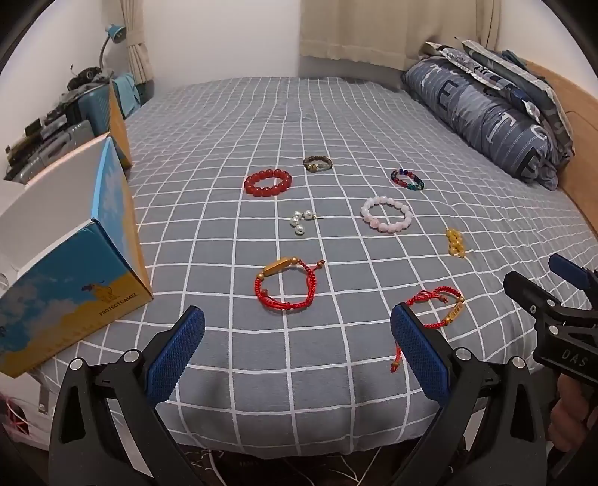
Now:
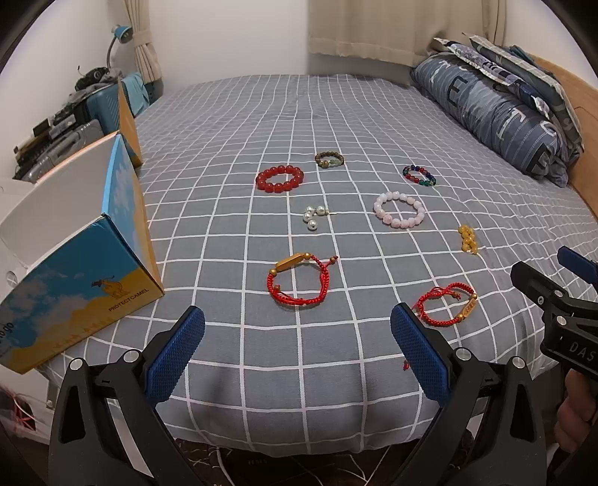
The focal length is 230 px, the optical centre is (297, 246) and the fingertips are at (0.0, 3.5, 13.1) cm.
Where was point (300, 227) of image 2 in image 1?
[287, 231]
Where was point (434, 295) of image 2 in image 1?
[421, 299]
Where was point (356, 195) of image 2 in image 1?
[343, 199]
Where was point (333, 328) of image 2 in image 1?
[320, 332]
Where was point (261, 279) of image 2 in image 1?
[249, 284]
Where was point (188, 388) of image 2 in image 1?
[179, 392]
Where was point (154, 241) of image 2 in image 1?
[143, 245]
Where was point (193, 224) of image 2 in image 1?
[181, 228]
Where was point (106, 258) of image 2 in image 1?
[96, 262]
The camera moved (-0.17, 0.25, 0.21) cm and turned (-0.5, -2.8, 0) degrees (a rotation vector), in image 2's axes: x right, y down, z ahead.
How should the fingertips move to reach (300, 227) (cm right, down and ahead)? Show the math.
In image 1: (287, 231)
Lens distortion: small
Without the rotation = (287, 231) rotated by (0.5, 2.8, 0) degrees = (298, 229)
Shift in x = 298 - 300 = -2 px, too small to triangulate
Depth ~ 27.2 cm
Right of the camera = (x - centre x) * depth / focal length = (300 - 297) * 27.2 / 230 = 0.4 cm
Down from the camera = (y - centre y) * depth / focal length = (227 - 246) * 27.2 / 230 = -2.2 cm
From the fingertips = (right, down, depth) - fingertips = (0.4, -2.2, 27.2) - (0.0, 3.5, 13.1) = (0.4, -5.7, 14.1) cm
Would the fingertips close on that exact spot? no
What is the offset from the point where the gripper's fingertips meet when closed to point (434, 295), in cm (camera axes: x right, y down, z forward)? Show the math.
In image 1: (421, 299)
Lens distortion: too large to triangulate
Depth ~ 19.5 cm
Right of the camera ~ 13.6 cm
Down from the camera ~ 4.9 cm
From the fingertips = (right, down, depth) - fingertips = (13.6, 4.9, 19.5) - (0.0, 3.5, 13.1) = (13.6, 1.4, 6.4) cm
Would the fingertips close on that exact spot? no
